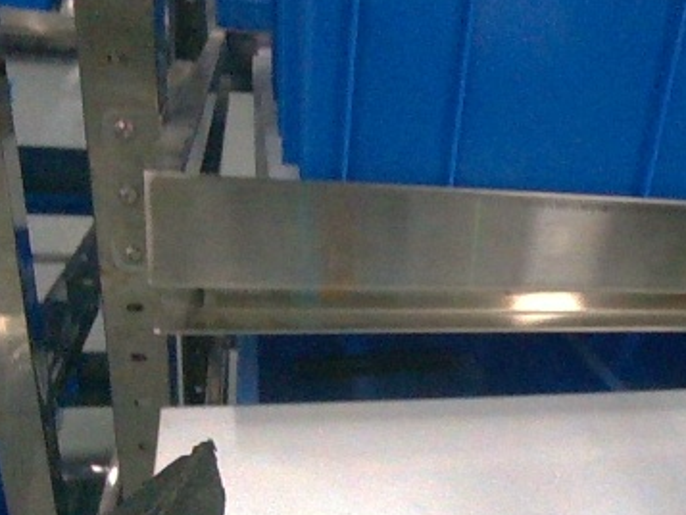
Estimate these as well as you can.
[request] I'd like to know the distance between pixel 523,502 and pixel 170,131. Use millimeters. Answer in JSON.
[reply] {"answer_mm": 352}
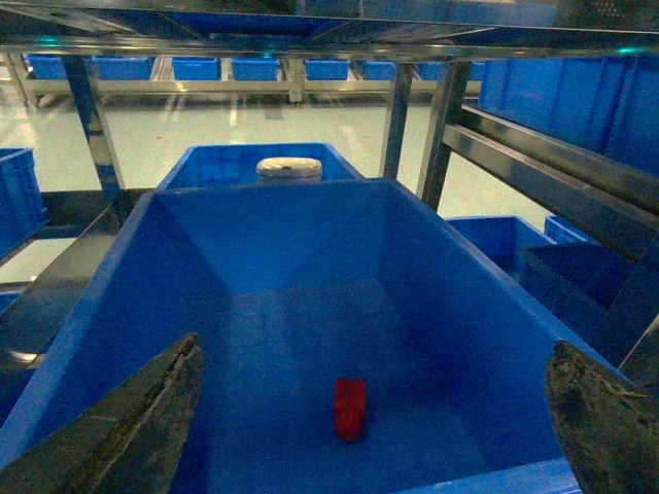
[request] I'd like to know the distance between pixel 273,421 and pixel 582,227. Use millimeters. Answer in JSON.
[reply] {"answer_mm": 473}
